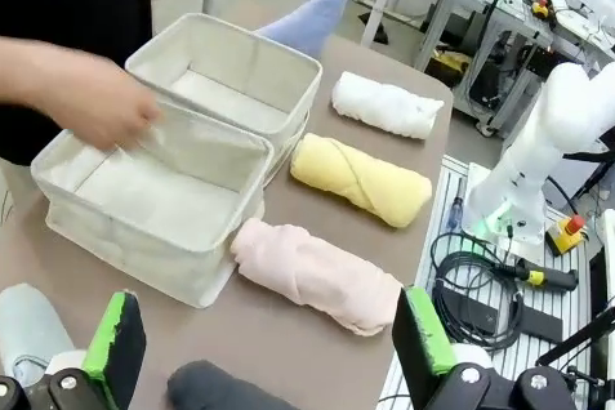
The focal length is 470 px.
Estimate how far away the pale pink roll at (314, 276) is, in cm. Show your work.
True size ≈ 9.2 cm
Opposite edges: (300, 305), (331, 245)
Size in pixels = √((331 − 300)² + (305 − 245)²) = 68 px
Depth = focal length × true size / size in pixels = 470 × 9.2 / 68 = 63.6 cm
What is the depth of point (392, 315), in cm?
58.4
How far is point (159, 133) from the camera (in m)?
0.70
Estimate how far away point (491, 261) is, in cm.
91.5
